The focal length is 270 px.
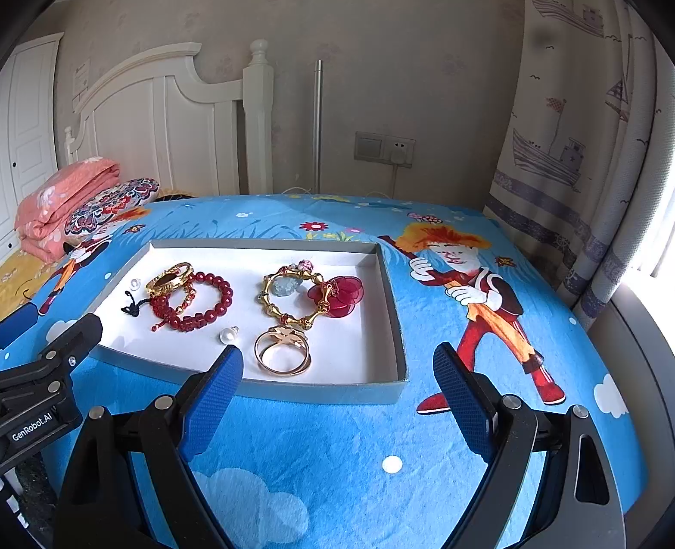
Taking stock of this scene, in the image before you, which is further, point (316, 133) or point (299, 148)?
point (299, 148)

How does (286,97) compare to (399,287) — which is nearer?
(399,287)

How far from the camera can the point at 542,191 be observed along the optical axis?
37.4cm

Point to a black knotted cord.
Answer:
[131,306]

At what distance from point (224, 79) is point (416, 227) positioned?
809 millimetres

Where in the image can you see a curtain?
(596,166)

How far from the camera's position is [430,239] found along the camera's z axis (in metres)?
0.371

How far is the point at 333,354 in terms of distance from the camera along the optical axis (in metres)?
0.203

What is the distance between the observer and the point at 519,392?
0.169 metres

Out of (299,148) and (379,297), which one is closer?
(379,297)

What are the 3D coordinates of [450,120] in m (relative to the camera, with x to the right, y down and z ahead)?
(0.322, -0.440, 0.618)

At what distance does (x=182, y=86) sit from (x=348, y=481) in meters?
1.090

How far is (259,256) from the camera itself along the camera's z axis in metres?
0.290

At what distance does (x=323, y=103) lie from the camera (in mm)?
667

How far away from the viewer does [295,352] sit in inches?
7.90

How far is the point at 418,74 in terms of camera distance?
56.3cm

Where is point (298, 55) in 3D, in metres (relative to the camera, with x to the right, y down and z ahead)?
(-0.118, -0.654, 0.588)

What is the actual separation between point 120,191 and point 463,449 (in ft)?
3.294

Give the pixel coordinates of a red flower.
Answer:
(337,295)

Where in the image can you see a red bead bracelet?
(208, 304)

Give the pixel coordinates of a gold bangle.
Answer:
[169,280]

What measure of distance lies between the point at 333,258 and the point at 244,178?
683 mm

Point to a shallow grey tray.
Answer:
(365, 338)
